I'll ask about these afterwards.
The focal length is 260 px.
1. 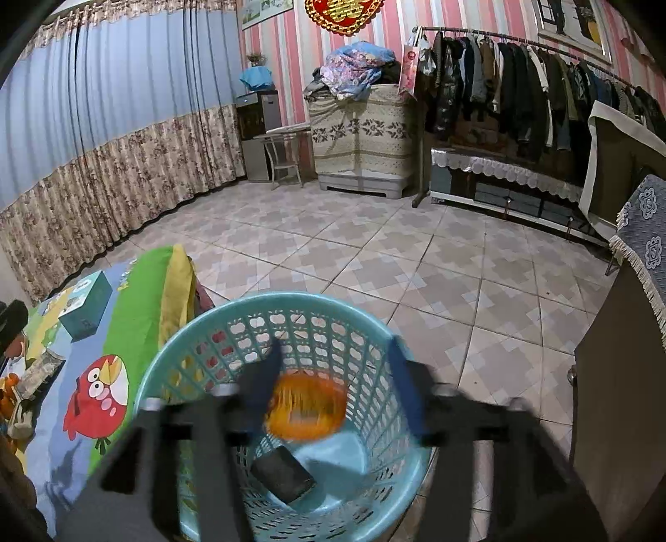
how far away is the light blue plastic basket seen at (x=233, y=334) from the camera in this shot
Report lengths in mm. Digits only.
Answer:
263
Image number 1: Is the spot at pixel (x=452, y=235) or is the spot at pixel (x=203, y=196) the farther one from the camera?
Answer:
spot at pixel (x=203, y=196)
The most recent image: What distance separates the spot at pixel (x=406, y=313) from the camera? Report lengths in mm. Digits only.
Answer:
904
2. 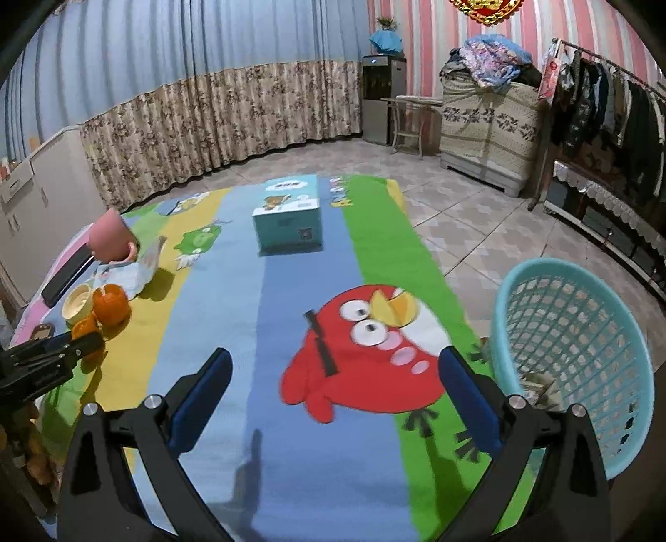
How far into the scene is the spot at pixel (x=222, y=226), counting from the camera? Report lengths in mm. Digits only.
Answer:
324
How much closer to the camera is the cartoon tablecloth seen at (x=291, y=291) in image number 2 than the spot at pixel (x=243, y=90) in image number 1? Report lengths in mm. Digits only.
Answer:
2076
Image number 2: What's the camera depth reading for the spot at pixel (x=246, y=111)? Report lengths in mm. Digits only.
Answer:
1913
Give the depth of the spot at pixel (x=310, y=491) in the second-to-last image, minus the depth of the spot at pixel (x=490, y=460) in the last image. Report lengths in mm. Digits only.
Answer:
150
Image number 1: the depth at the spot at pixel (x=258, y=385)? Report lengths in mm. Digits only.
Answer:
80
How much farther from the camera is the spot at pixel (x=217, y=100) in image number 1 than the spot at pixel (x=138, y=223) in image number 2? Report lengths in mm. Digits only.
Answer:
1750
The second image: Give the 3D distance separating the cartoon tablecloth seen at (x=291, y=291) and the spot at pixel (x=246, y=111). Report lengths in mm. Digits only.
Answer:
2383
